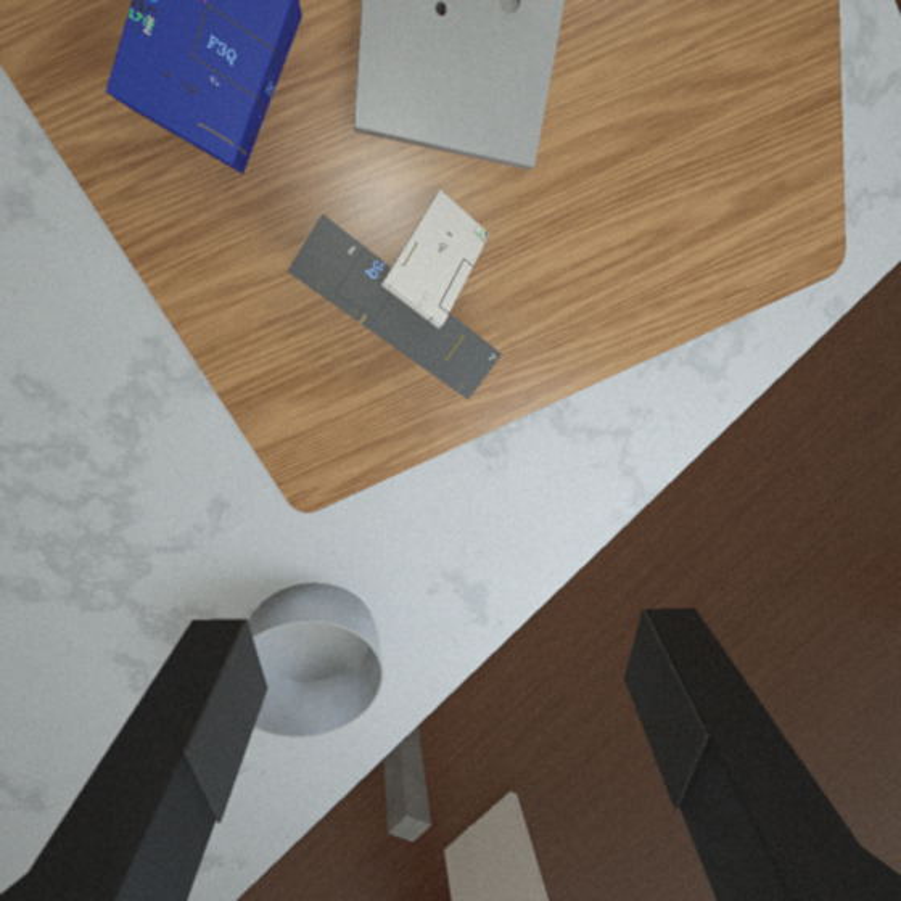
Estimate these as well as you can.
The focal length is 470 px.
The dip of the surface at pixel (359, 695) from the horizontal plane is 87°.
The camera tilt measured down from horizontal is 66°.
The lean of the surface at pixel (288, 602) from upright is 6°.
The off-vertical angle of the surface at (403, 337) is 90°.
